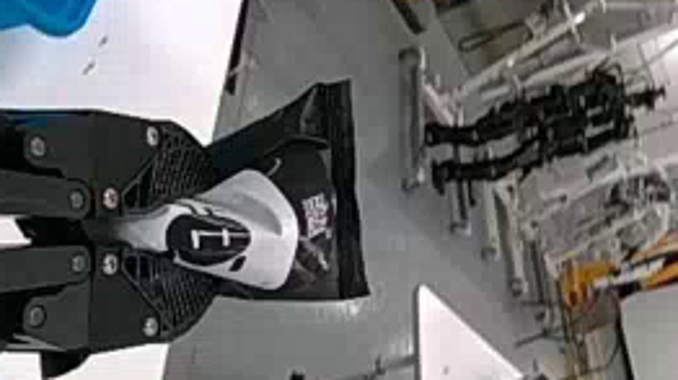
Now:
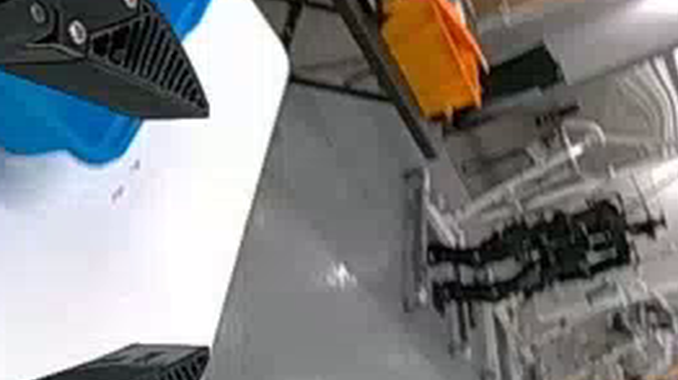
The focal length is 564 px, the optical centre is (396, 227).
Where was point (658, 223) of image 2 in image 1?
[657, 93]
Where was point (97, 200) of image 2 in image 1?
[68, 75]
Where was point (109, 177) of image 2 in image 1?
[77, 51]
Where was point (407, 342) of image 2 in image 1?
[407, 221]
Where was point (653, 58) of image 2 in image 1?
out of view
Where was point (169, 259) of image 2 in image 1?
hidden
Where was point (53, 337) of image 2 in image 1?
hidden
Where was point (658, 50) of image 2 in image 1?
out of view
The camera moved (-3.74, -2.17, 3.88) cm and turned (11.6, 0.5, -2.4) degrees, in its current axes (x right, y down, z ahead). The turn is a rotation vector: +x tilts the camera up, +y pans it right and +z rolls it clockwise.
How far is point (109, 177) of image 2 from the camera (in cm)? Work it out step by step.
In image 1: (77, 51)
Lens distortion: small
Corrected for the turn = (77, 51) rotated by (-11.6, -0.5, 2.4) degrees = (89, 157)
Shift in x = 89 - 109 = -20 px
Pixels from centre = 89 - 396 = -307 px
Depth = (focal length * move right - pixels from centre * move ahead) / shift = (564 * (-3.74) - (-307) * 3.88) / (-20) = (-2109.36 - (-1191.16)) / (-20) = -918.2 / (-20) = 45.9 cm
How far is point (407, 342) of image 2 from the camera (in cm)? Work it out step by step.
In image 1: (407, 221)
Lens distortion: small
Corrected for the turn = (407, 221) rotated by (-11.6, -0.5, 2.4) degrees = (400, 337)
Shift in x = 400 - 407 = -7 px, too small to triangulate
Depth by eye ≈ 293.3 cm
